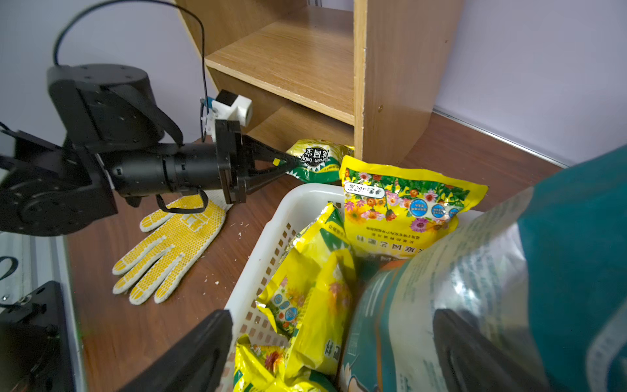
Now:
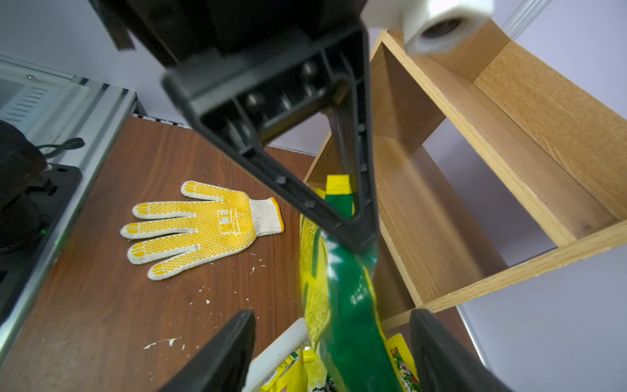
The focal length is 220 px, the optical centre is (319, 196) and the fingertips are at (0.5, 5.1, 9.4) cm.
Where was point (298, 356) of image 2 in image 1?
[288, 251]
